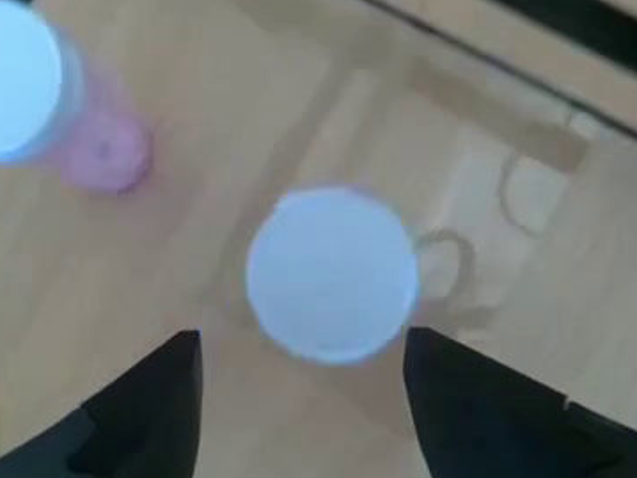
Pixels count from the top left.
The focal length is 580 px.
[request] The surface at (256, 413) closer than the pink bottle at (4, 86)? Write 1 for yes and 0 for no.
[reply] 0
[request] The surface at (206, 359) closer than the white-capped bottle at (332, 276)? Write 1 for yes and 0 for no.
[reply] 0
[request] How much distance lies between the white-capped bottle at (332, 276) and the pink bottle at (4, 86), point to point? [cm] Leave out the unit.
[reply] 6.1
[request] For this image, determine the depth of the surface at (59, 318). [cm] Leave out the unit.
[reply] 14.6
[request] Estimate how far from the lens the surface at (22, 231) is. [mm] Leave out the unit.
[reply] 147
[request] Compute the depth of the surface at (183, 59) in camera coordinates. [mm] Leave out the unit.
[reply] 150
